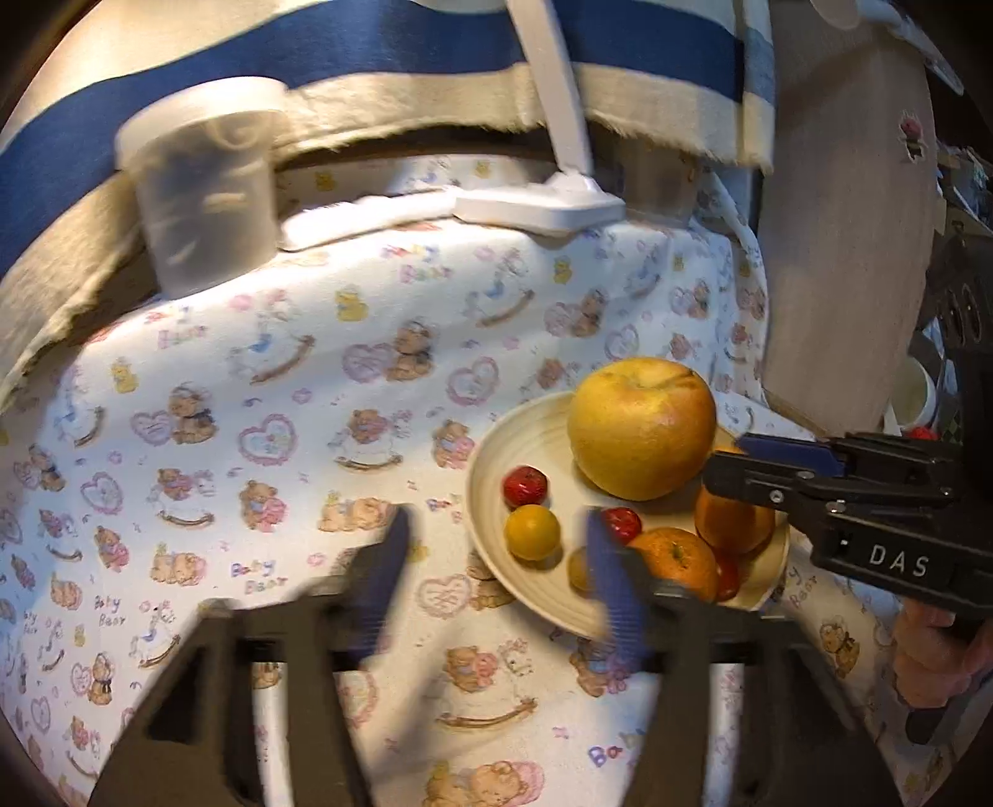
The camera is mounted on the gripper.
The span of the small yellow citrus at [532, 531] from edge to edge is three centimetres.
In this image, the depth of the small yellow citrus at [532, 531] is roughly eighteen centimetres.
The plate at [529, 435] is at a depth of twenty-five centimetres.
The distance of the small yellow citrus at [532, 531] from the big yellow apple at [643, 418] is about eight centimetres.
